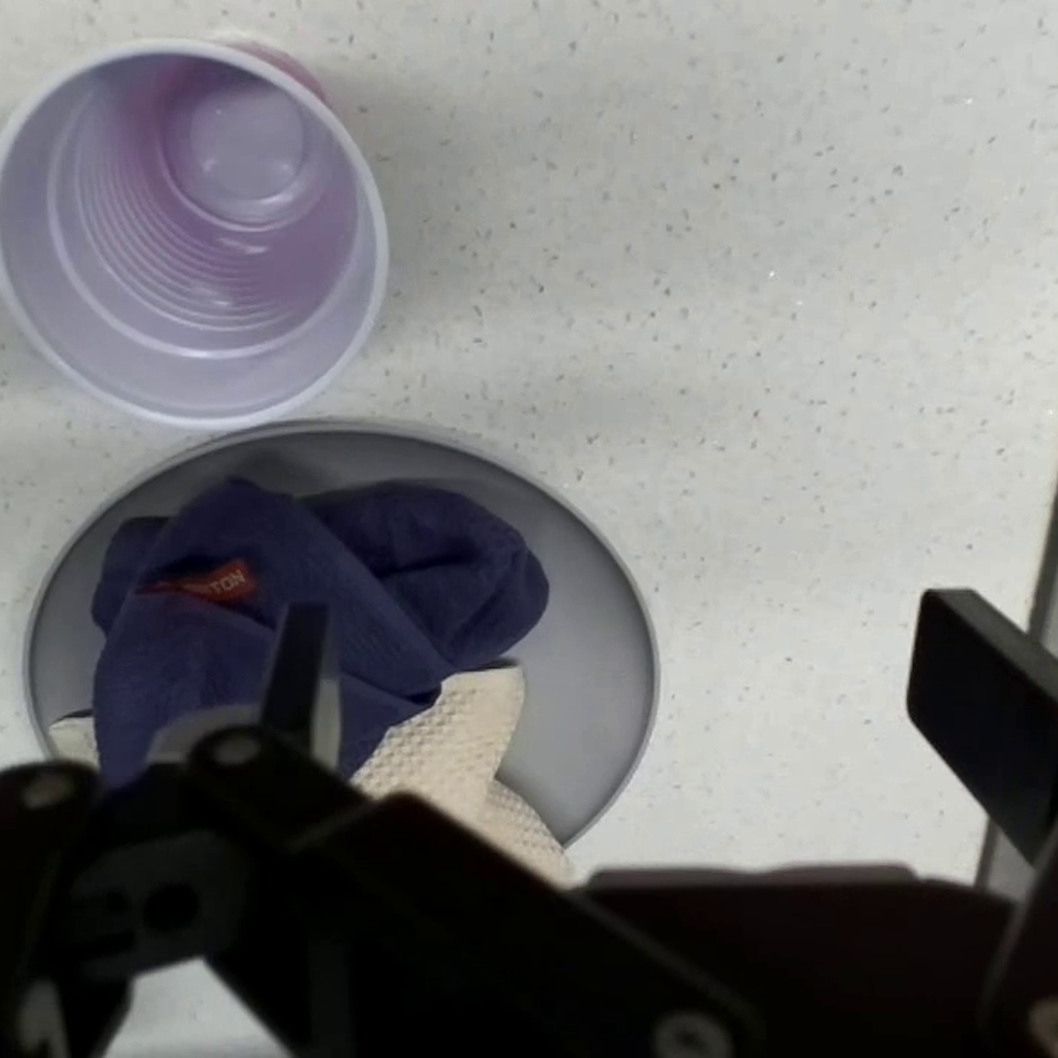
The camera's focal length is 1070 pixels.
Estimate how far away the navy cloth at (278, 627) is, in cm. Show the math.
Physical size ≈ 16.0 cm
Edge pixels: (107, 635), (539, 616)
Apparent size = √((539 − 107)² + (635 − 616)²) = 432 px
Distance from the camera = focal length × physical size / apparent size = 1070 × 16.0 / 432 = 39.6 cm
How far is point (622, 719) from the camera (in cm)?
46.6
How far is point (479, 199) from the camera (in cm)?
36.1
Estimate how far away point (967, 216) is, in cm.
36.9
